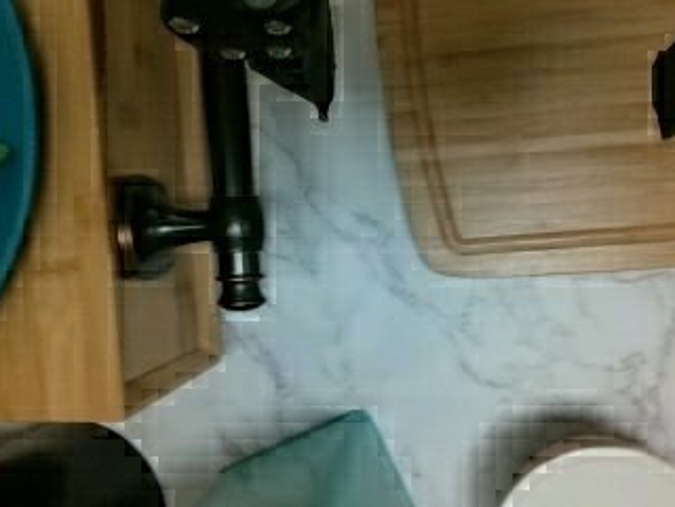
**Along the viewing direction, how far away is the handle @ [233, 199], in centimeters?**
31.9 cm

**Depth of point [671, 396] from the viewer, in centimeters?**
37.4 cm

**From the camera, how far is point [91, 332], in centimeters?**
29.5 cm

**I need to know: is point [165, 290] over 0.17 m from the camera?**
Yes

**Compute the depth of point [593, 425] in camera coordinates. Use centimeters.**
38.4 cm

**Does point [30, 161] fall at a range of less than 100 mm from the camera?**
No

